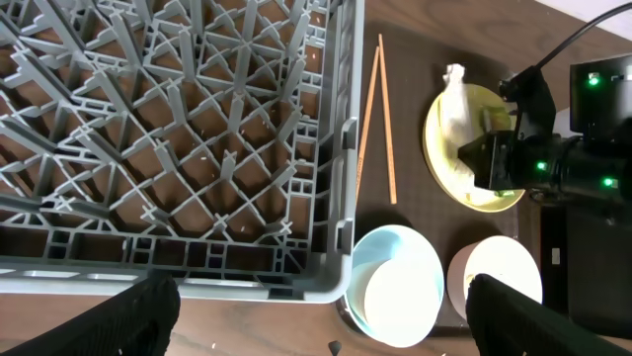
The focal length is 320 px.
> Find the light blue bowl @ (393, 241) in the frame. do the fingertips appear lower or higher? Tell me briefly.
The fingertips are lower in the frame.
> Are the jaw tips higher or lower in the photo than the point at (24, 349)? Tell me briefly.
In the photo, the jaw tips appear higher than the point at (24, 349).
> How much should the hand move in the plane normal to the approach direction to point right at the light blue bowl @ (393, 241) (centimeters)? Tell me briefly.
You'd move 9 cm right and 16 cm down.
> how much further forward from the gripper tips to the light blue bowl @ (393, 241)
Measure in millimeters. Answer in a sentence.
For the fingertips to be even with the light blue bowl @ (393, 241), the arm must advance 231 mm.
